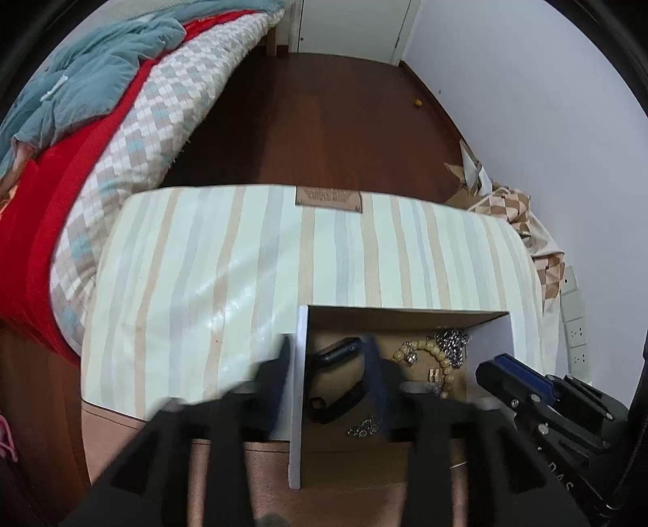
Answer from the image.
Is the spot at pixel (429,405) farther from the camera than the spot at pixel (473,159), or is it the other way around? spot at pixel (473,159)
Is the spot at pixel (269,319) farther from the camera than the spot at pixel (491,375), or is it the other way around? spot at pixel (269,319)
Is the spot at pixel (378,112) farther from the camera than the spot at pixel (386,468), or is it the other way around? spot at pixel (378,112)
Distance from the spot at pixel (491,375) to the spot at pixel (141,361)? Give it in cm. 28.5
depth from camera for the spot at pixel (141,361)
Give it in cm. 17.6
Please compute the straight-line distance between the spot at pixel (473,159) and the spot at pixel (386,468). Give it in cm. 91.6
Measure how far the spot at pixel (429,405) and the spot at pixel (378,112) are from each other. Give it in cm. 140.9
